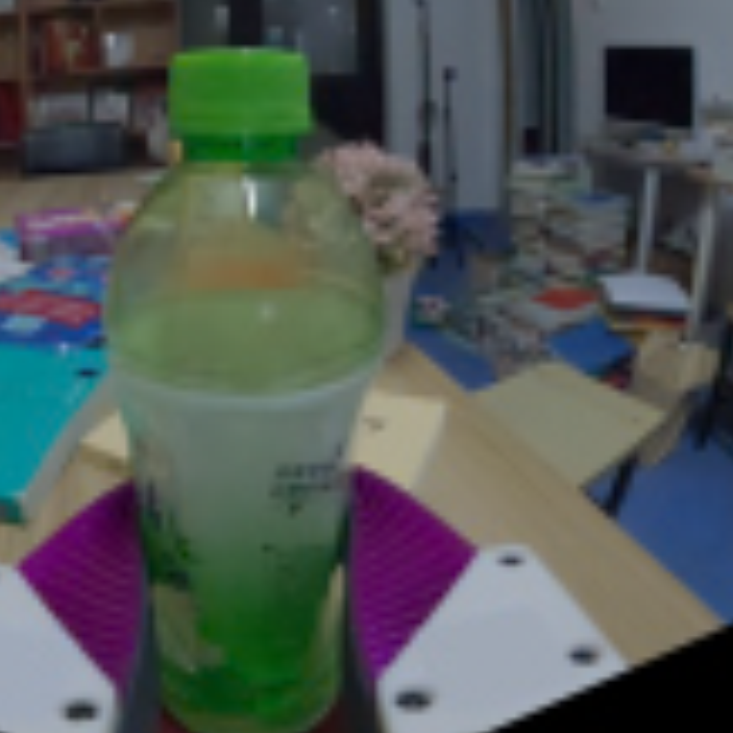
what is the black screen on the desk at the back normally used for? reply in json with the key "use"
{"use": "displaying images from a computer"}
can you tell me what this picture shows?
a gripper with purple ridged fingers is around a green-capped drink bottle at a wooden table, with a cluttered room full of books and papers behind it.
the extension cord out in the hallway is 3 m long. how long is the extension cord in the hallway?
3 m
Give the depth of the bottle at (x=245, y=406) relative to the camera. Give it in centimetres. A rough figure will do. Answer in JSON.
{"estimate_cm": 9}
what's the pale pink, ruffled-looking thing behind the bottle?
it looks like a bunch of pale pink flowers.
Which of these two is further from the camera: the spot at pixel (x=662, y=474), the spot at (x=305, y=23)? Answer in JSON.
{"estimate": "spot at (x=305, y=23)"}
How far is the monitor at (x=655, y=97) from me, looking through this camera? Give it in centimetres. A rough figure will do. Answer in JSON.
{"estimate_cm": 206}
